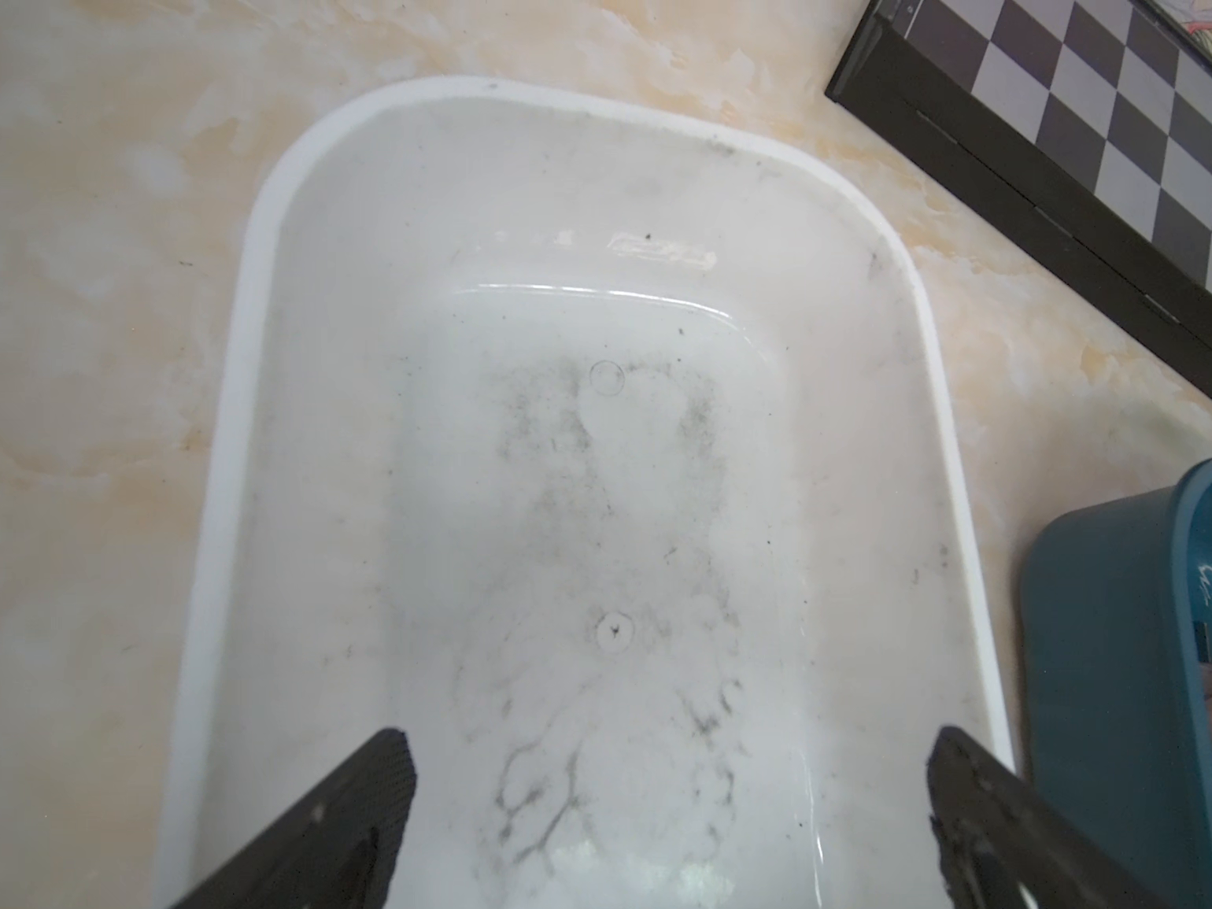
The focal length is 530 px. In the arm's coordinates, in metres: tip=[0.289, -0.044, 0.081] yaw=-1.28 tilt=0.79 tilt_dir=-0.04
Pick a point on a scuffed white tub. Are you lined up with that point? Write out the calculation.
Scuffed white tub: pixel (588, 533)
Going straight down, the gripper lands at: (601, 701)
Error right in the picture ≈ -0.007 m
Error up in the picture ≈ 0.048 m
Picture right, in the arm's axes = (cos(yaw), sin(yaw)) = (cos(-1.28), sin(-1.28)) = (0.287, -0.958)
Picture up, in the arm's axes = (-sin(yaw), cos(yaw)) = (0.958, 0.287)
Move = error right · picture right + error up · picture up = -0.007 · (0.287, -0.958) + 0.048 · (0.958, 0.287) = (0.044, 0.020) m
Goal = tip + move = (0.289, -0.044) + (0.044, 0.020) = (0.333, -0.024) m
Distance to move = √(0.044² + 0.020²) = 0.048 m
Lined up (within 0.02 m)? 0.048 ≥ 0.02, so no
